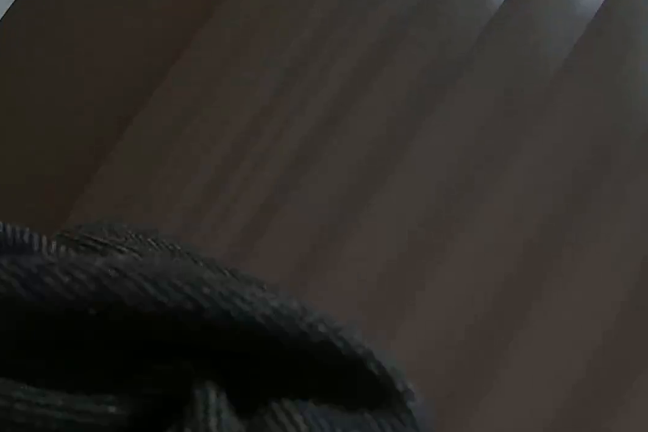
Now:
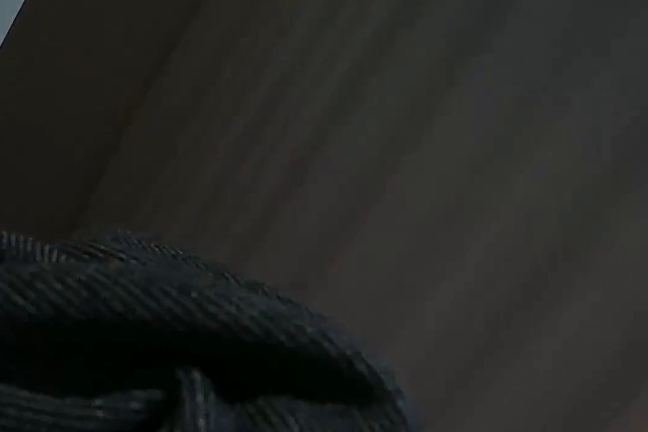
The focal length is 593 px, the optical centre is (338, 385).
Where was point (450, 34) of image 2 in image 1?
[312, 229]
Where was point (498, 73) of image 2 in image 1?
[355, 267]
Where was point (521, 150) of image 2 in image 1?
[378, 342]
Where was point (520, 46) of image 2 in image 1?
[374, 241]
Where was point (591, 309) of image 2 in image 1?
out of view
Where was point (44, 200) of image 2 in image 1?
out of view
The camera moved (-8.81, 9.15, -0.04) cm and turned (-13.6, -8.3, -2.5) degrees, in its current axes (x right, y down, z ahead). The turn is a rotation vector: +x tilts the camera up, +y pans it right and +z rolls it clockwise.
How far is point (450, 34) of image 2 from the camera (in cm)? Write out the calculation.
Same point in image 1: (312, 229)
Lens distortion: too large to triangulate
Depth ≈ 116.4 cm
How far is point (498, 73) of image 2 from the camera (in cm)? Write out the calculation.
Same point in image 1: (355, 267)
Lens distortion: too large to triangulate
Depth ≈ 108.0 cm
